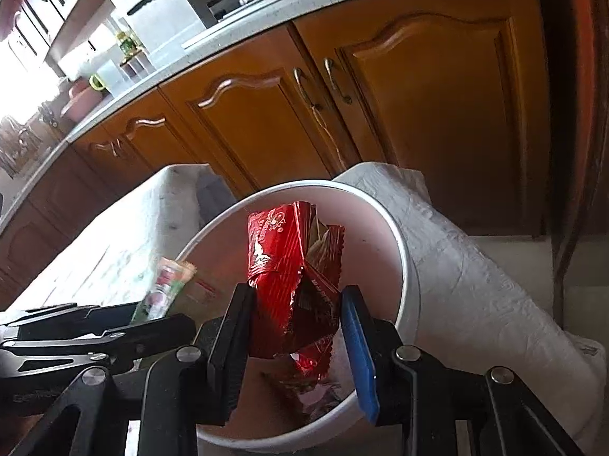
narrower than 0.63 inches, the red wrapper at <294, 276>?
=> No
